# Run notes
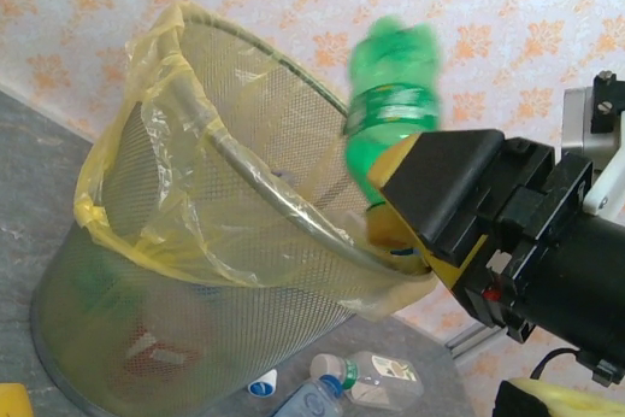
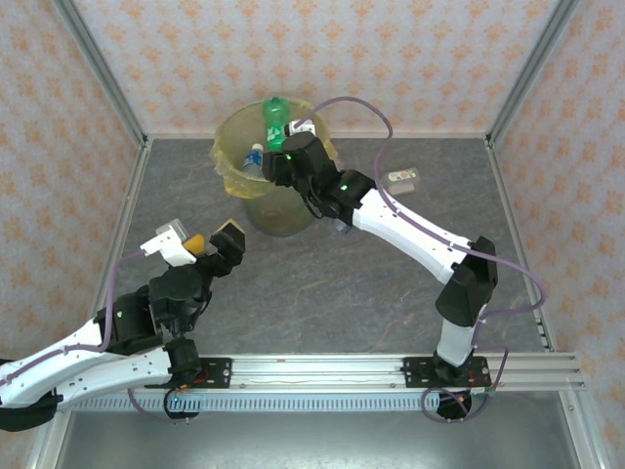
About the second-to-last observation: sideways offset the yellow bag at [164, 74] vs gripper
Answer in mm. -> 53 mm to the left
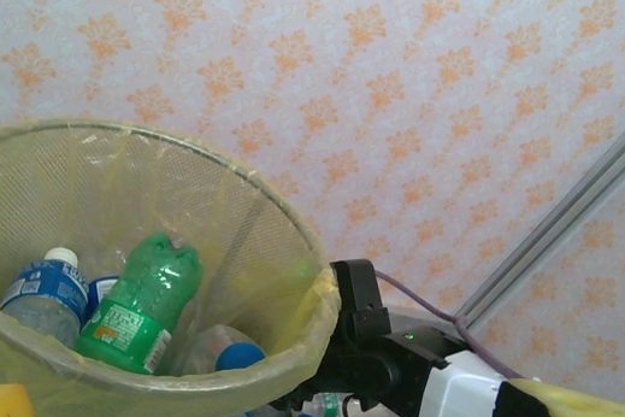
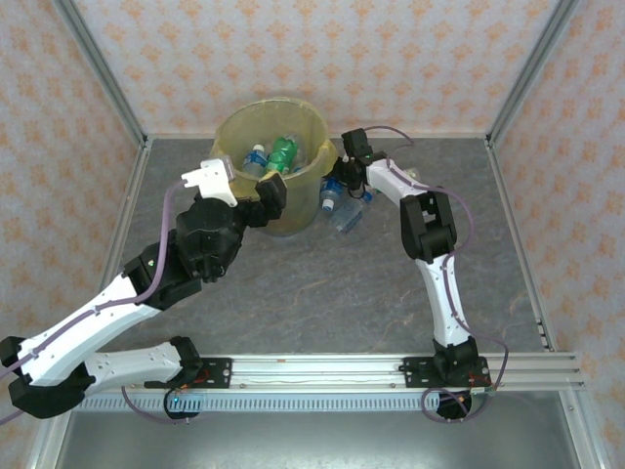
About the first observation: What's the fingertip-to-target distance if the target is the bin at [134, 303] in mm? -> 244 mm
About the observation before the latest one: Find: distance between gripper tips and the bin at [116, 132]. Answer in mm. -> 349 mm
